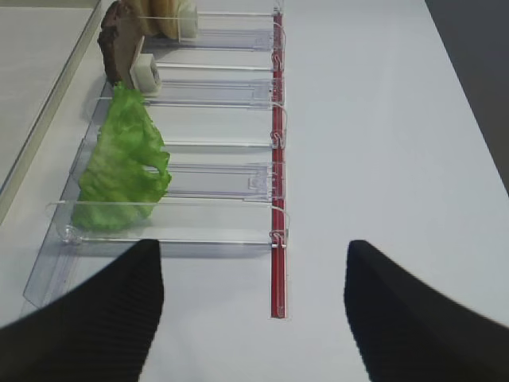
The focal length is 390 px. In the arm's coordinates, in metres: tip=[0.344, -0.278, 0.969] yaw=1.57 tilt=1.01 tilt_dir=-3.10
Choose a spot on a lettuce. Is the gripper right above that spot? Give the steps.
Lettuce: pixel (123, 170)
Spot straight below the gripper: (269, 366)
Gap right in the picture ≈ -0.105 m
Gap up in the picture ≈ 0.124 m
Picture right, in the arm's axes = (cos(yaw), sin(yaw)) = (cos(1.57), sin(1.57)) = (0.001, 1.000)
Picture up, in the arm's axes = (-sin(yaw), cos(yaw)) = (-1.000, 0.001)
Move = gap right × picture right + gap up × picture up = -0.105 × (0.001, 1.000) + 0.124 × (-1.000, 0.001) = (-0.124, -0.105) m
New position = tip + move = (0.344, -0.278) + (-0.124, -0.105) = (0.220, -0.383) m
Length of the move = √((-0.124)² + (-0.105)²) = 0.162 m
Lined up (within 0.02 m)? 0.162 ≥ 0.02, so no
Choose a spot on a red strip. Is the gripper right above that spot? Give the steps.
Red strip: pixel (277, 159)
Spot straight below the gripper: (269, 366)
Gap right in the picture ≈ 0.011 m
Gap up in the picture ≈ 0.179 m
Picture right, in the arm's axes = (cos(yaw), sin(yaw)) = (cos(1.57), sin(1.57)) = (0.001, 1.000)
Picture up, in the arm's axes = (-sin(yaw), cos(yaw)) = (-1.000, 0.001)
Move = gap right × picture right + gap up × picture up = 0.011 × (0.001, 1.000) + 0.179 × (-1.000, 0.001) = (-0.179, 0.011) m
New position = tip + move = (0.344, -0.278) + (-0.179, 0.011) = (0.165, -0.267) m
Length of the move = √((-0.179)² + 0.011²) = 0.179 m
Lined up (within 0.02 m)? 0.179 ≥ 0.02, so no
